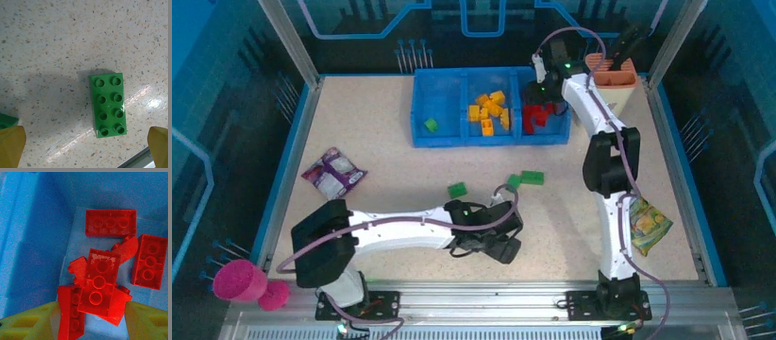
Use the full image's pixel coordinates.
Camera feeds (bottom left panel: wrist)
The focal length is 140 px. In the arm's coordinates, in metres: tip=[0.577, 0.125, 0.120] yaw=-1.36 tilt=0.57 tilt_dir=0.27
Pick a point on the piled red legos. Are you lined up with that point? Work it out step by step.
Piled red legos: at (98, 282)
Going straight down, the gripper lands at: (93, 297)
Error right in the image ≈ 0.005 m
Error up in the image ≈ 0.014 m
Image right, in the arm's axes = (cos(yaw), sin(yaw)) = (cos(-1.36), sin(-1.36)) = (0.209, -0.978)
Image up, in the arm's axes = (-sin(yaw), cos(yaw)) = (0.978, 0.209)
Move = error right × image right + error up × image up = 0.005 × (0.209, -0.978) + 0.014 × (0.978, 0.209) = (0.015, -0.002) m
New position = tip + move = (0.577, 0.125) + (0.015, -0.002) = (0.592, 0.123) m
Length of the move = √(0.015² + (-0.002)²) = 0.015 m
Lined up (within 0.02 m)? 0.015 < 0.02, so yes
